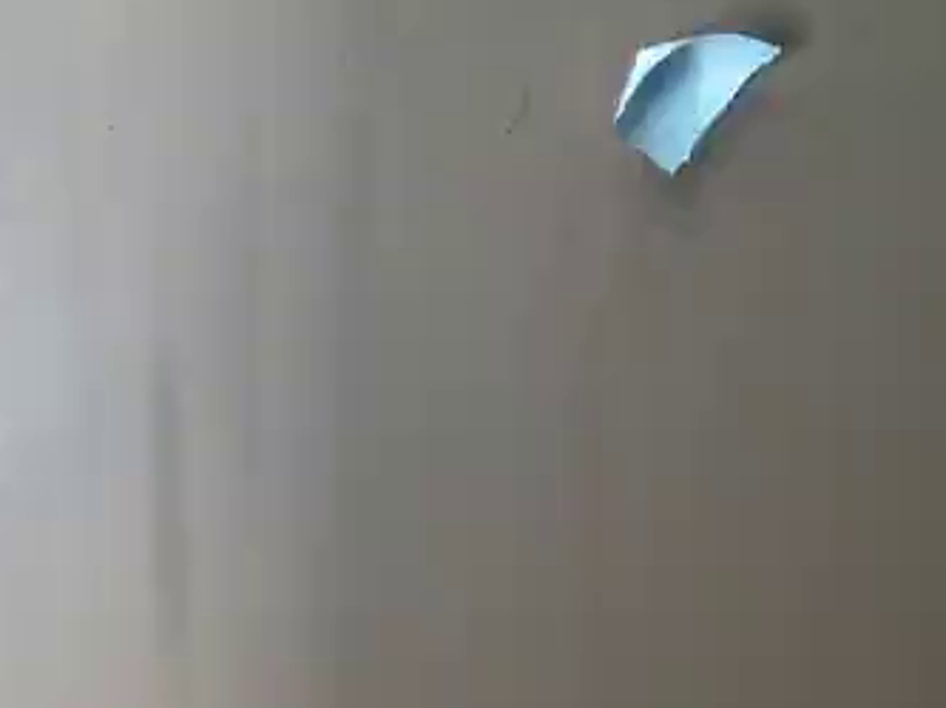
the paper_width: 6.0 cm
the paper depth estimate: 49.2 cm
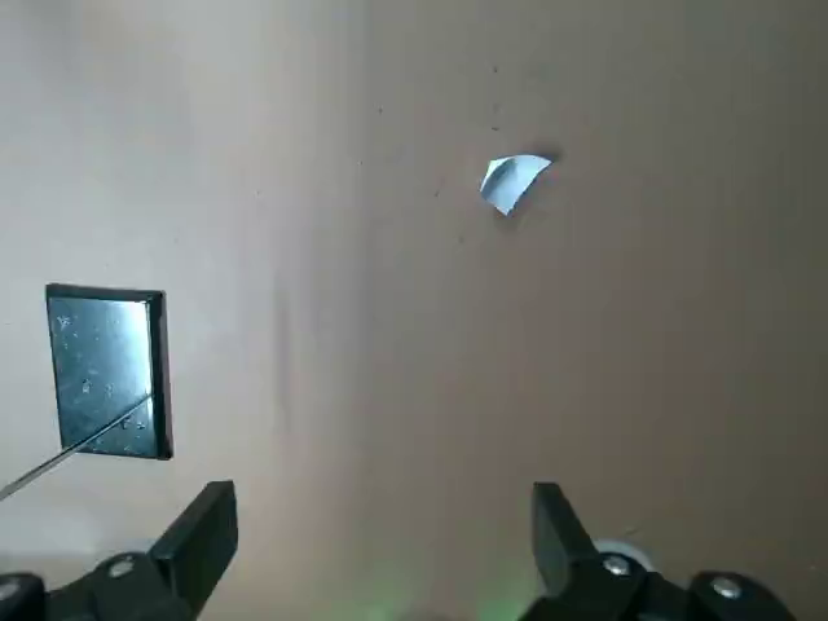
the paper near (510,175) depth estimate: 51.9 cm
